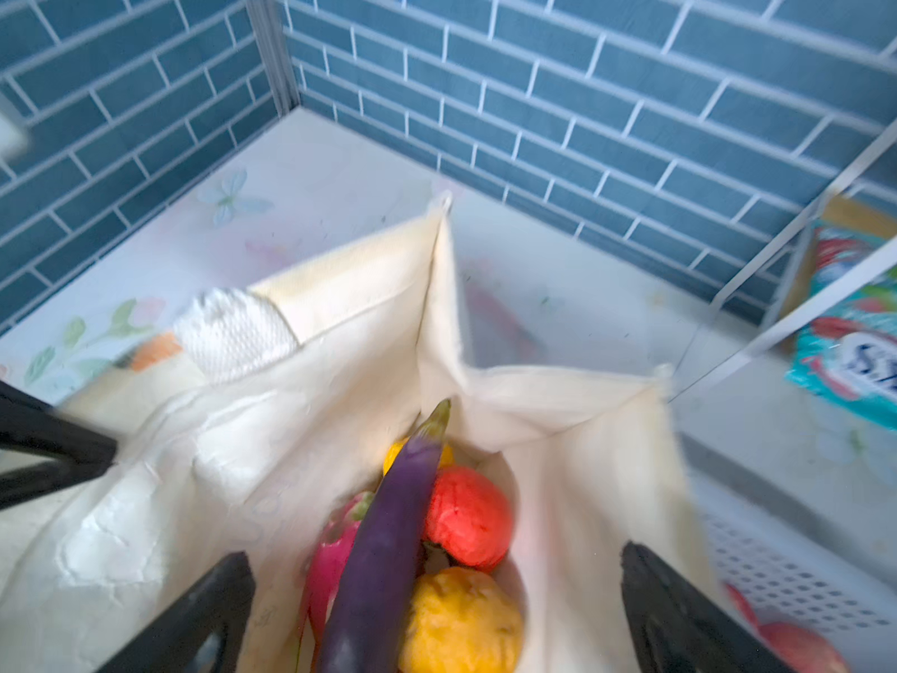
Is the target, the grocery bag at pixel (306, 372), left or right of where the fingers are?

left

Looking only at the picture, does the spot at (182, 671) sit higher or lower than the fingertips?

lower

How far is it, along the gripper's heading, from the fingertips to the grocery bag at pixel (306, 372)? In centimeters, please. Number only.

10.0

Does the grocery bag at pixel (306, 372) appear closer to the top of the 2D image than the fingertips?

yes

